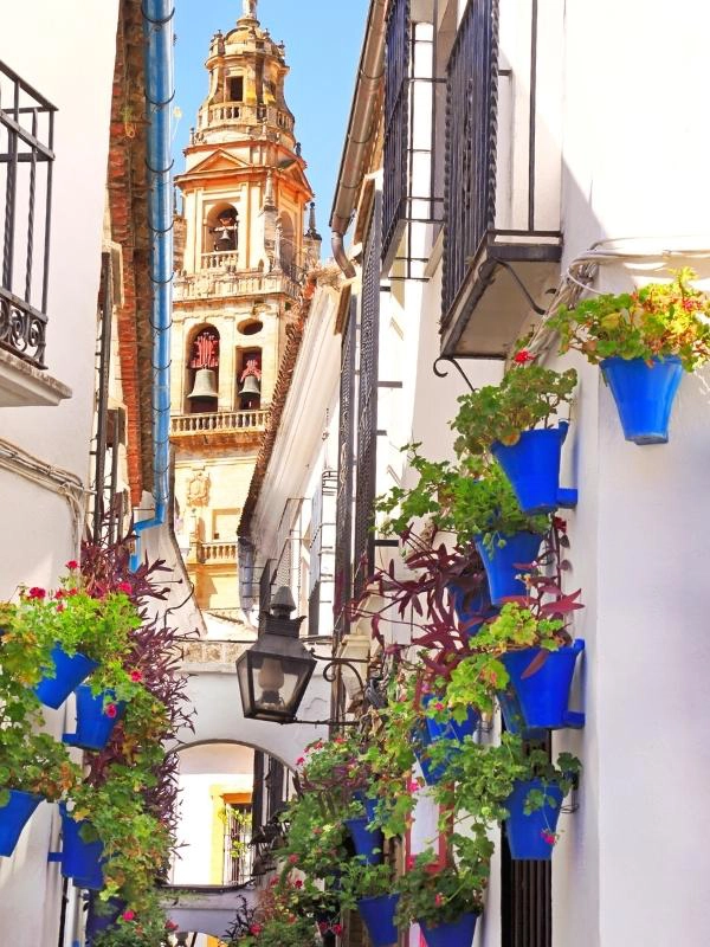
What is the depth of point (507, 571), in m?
10.505
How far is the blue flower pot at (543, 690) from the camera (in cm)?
966.2
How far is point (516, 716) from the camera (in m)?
10.153
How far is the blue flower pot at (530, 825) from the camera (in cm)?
1002.3
